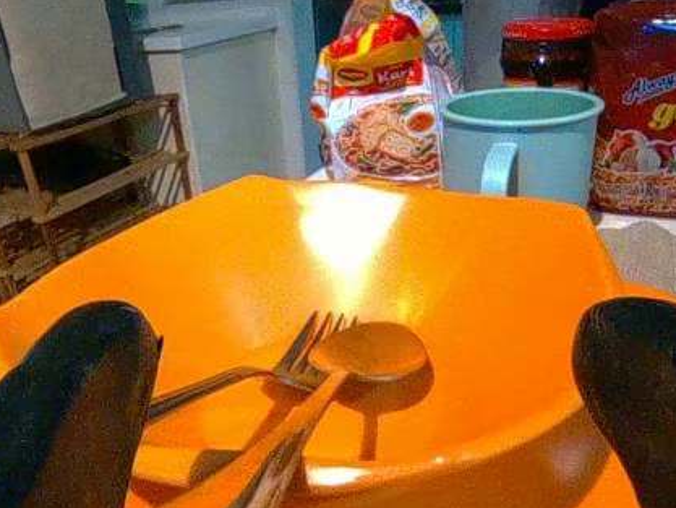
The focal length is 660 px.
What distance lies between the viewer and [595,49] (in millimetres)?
387

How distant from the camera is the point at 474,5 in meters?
0.494

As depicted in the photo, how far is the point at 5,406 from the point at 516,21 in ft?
1.496

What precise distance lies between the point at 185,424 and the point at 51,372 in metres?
0.155

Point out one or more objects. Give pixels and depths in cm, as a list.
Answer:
- fork (273, 372): 24.3 cm

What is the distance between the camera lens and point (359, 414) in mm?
222

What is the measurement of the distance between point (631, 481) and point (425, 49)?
37.6cm

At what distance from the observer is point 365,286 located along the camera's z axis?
0.876 feet

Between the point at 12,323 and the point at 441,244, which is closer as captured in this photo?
the point at 12,323

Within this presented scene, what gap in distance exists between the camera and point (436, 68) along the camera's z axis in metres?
0.432

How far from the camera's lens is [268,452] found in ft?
0.395

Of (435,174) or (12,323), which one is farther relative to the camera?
(435,174)

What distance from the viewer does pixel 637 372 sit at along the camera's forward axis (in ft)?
0.279

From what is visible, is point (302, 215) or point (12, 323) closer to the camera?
point (12, 323)

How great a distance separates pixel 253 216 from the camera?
28.2 cm

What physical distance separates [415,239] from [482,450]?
14.6 centimetres

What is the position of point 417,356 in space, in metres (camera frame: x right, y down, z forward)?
(0.028, 0.036, 0.231)

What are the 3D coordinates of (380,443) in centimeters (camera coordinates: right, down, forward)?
(1.3, 6.1, 20.9)
